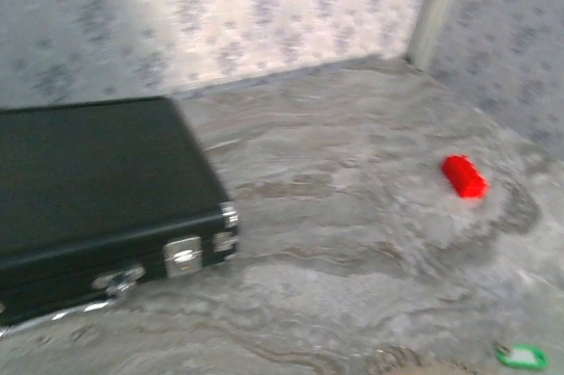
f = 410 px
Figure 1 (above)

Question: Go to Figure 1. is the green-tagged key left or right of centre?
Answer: Right.

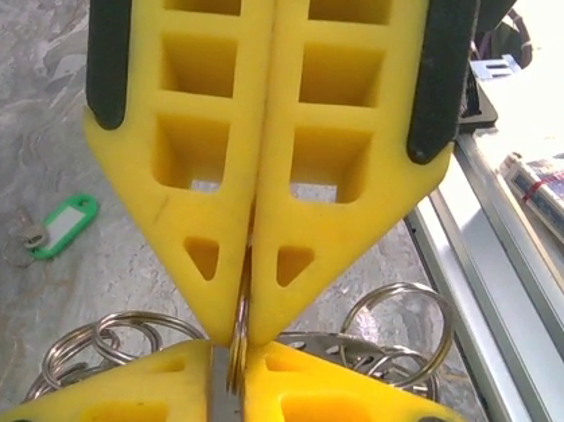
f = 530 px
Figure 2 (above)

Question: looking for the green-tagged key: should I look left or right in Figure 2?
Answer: Left.

